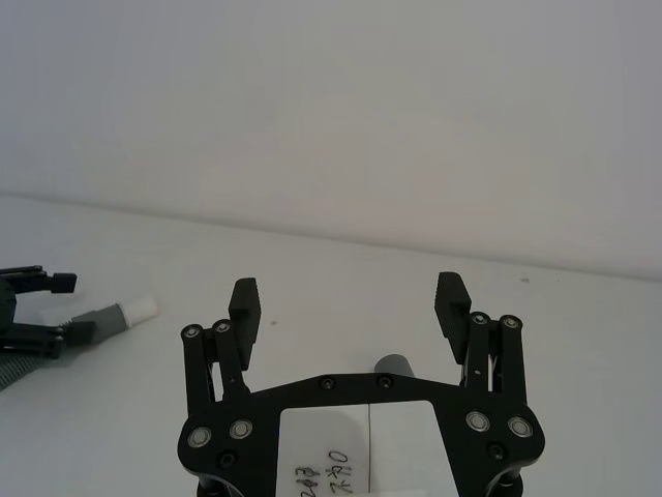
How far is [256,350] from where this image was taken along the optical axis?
33.5cm

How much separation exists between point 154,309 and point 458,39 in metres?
0.357

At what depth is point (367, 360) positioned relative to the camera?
0.334 meters

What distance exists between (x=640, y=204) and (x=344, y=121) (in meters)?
0.305

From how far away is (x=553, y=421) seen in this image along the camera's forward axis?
0.294m

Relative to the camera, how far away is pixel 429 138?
40.1cm

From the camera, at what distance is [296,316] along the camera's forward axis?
37.2 centimetres

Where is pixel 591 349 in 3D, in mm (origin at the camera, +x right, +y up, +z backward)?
(228, -89, -355)

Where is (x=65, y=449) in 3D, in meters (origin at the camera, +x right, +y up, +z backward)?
(-0.171, -0.129, -0.258)

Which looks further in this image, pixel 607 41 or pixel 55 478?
pixel 607 41

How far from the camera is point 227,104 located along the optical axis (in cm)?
42.2

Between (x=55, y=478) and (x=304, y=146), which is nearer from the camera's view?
(x=55, y=478)

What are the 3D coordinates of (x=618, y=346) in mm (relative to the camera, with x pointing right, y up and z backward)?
(254, -87, -359)

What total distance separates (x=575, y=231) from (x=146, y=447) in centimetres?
43.8

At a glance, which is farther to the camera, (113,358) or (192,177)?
(192,177)

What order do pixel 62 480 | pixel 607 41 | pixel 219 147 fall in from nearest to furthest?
pixel 62 480 → pixel 607 41 → pixel 219 147

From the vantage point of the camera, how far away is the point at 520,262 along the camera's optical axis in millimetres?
457

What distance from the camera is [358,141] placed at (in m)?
0.417

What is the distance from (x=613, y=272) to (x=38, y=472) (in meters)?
0.538

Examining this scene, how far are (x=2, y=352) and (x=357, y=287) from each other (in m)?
0.292

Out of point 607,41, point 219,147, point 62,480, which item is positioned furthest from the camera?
point 219,147

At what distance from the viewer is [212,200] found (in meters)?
0.491

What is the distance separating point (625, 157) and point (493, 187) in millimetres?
118
